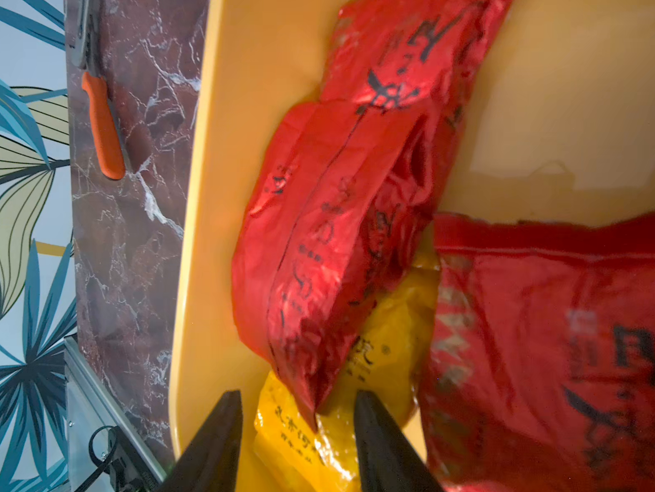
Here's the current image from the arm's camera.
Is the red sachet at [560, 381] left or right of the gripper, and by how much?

6.4 centimeters to the right to line up with the red sachet at [560, 381].

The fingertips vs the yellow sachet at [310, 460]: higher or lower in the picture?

In the picture, the fingertips appear higher than the yellow sachet at [310, 460].

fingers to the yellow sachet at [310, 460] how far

My estimate: 2.9 centimeters.

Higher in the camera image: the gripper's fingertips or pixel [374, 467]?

In the camera image, the gripper's fingertips appear higher than pixel [374, 467].

